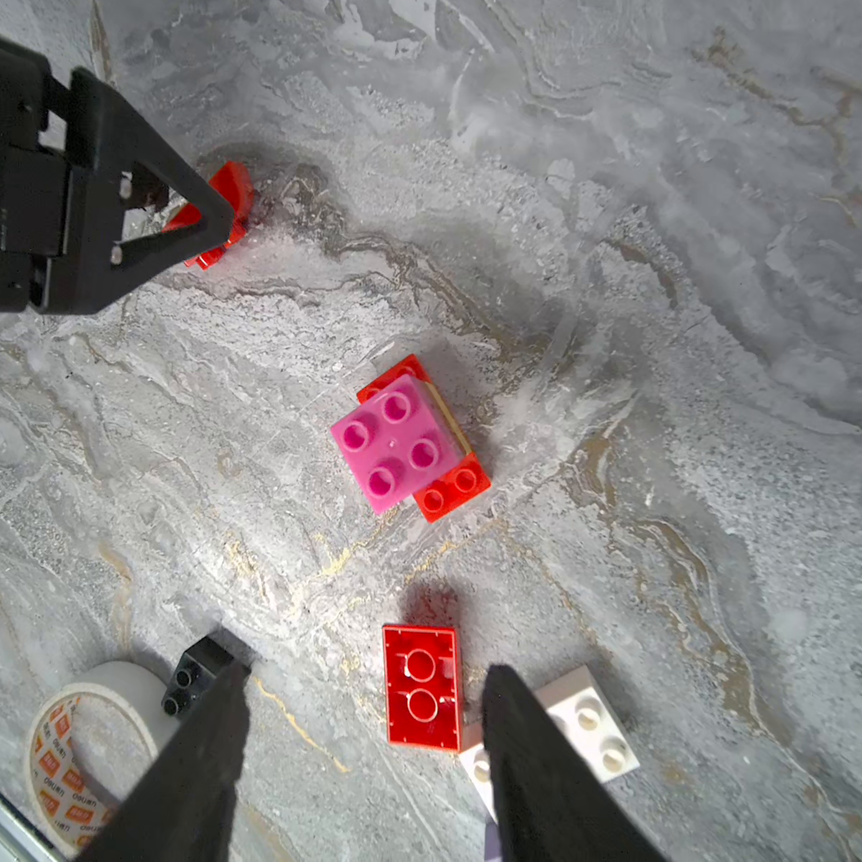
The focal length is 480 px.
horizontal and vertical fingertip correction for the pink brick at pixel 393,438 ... 0.6cm right / 1.3cm up
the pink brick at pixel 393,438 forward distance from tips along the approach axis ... 7.6cm
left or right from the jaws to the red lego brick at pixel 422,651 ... Right
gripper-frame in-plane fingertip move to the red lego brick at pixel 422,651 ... 2.1cm right / 8.7cm down
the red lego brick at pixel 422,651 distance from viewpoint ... 20.8cm
